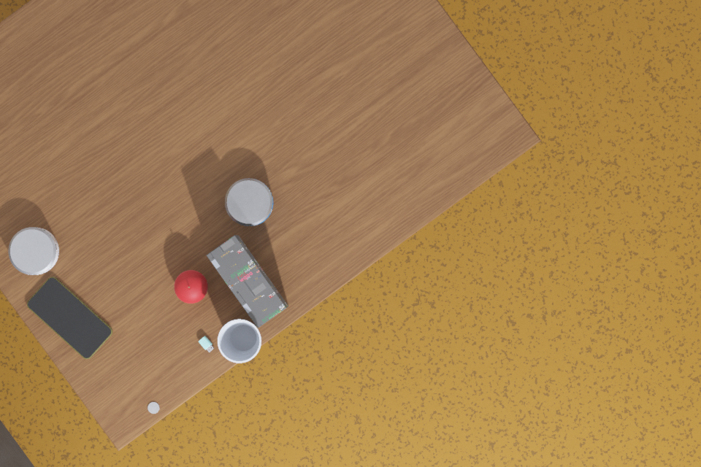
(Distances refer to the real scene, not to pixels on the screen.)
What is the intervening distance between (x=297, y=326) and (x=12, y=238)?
2.723 feet

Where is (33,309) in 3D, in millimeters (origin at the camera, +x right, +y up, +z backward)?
(-567, -135, -2771)

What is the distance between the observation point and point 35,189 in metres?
2.782

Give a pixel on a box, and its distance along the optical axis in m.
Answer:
[247, 280], 2.686 m

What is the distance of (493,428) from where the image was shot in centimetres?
339.1

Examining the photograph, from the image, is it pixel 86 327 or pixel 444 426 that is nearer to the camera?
pixel 86 327

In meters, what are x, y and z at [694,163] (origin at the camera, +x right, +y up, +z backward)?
(0.755, 0.153, -3.398)

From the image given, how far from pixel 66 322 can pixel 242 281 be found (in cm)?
34.1

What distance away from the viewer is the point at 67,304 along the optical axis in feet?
9.092

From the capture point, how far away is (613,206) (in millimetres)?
3397

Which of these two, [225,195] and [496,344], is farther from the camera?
[496,344]

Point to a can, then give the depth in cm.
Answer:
[249,202], 274.6 cm

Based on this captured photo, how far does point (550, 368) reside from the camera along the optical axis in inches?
133.57

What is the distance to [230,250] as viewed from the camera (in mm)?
2687

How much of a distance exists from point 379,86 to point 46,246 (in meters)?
0.658

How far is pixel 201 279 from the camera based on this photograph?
273.5cm

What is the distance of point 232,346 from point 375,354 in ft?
2.244

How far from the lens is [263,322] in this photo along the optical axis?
8.811 feet
